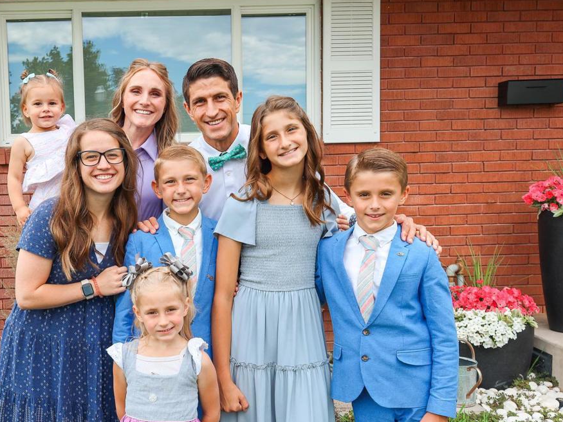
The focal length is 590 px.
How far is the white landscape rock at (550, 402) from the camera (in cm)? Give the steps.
Opposite edges: (539, 402), (559, 402)
Physical size ≈ 13.6 cm
Size in the image = 559 − 539 = 20 px
Distance from the camera = focal length × physical size ÷ size in the image = 590 × 13.6 ÷ 20 = 401.2 cm
